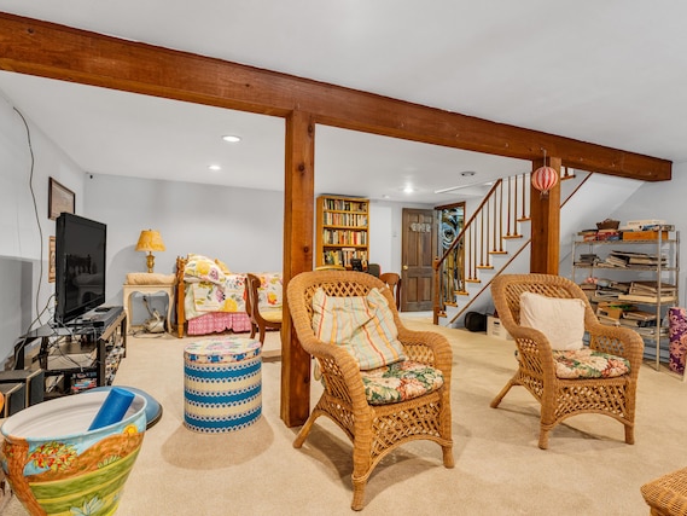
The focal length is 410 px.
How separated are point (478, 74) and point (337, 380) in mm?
1908

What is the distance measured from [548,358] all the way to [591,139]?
2.33 m

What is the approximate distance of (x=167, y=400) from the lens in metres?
2.95

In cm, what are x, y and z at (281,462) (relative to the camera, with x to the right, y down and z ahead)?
(-31, 103, 210)

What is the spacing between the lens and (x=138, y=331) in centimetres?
544

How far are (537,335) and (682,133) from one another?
250 centimetres

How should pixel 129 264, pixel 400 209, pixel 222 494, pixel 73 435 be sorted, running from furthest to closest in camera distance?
pixel 400 209, pixel 129 264, pixel 222 494, pixel 73 435

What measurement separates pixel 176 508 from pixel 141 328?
14.4 ft

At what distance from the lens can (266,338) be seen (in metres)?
5.14

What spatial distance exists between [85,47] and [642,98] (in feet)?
10.8

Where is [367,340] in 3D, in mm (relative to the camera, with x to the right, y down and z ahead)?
(134, 452, 2281)

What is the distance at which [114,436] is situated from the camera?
1137 mm

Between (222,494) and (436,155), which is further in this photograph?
(436,155)

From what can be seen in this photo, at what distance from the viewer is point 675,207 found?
439 cm

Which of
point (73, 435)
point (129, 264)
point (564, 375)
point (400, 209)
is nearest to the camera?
point (73, 435)

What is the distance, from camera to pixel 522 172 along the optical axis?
5089 mm

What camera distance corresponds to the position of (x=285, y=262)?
103 inches

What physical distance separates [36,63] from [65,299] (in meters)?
1.58

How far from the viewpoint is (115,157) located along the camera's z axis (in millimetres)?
4688

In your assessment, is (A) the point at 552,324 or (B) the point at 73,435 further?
(A) the point at 552,324

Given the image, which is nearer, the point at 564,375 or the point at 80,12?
the point at 80,12

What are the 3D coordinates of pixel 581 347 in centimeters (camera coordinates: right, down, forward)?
(157, 59, 271)

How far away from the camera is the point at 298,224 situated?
2550 mm
